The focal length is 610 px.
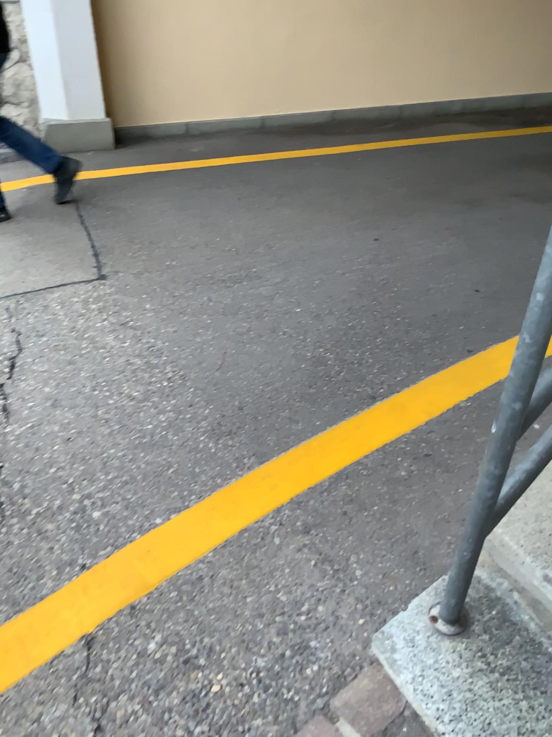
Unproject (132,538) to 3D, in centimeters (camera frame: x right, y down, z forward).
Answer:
(-37, 47, 160)

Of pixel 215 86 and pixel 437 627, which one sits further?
pixel 215 86

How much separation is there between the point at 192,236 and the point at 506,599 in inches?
95.8

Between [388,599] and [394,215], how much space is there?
8.25 ft

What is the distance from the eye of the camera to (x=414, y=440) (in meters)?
1.90

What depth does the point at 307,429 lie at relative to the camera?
1.94 metres

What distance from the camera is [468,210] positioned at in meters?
3.56

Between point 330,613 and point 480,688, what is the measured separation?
0.36 m

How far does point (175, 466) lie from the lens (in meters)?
1.82

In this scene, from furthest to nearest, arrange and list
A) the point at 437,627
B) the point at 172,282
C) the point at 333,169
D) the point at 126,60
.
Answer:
the point at 126,60 → the point at 333,169 → the point at 172,282 → the point at 437,627

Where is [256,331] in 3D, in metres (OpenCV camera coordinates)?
(-0.08, -0.12, 2.43)

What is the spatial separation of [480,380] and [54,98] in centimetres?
372

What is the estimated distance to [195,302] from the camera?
263 cm

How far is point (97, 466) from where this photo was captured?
182 cm

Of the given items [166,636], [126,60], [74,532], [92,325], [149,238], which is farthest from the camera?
[126,60]

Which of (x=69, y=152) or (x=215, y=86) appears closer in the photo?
(x=69, y=152)

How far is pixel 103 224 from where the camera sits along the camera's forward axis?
3.38 metres

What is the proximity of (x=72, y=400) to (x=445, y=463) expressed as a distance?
4.08 feet

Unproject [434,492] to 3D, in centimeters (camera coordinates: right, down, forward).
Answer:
(45, 37, 171)

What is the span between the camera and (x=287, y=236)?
3234mm

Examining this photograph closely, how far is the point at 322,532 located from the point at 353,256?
1.74 m

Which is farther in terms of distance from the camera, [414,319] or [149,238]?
[149,238]

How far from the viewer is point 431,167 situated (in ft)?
14.1
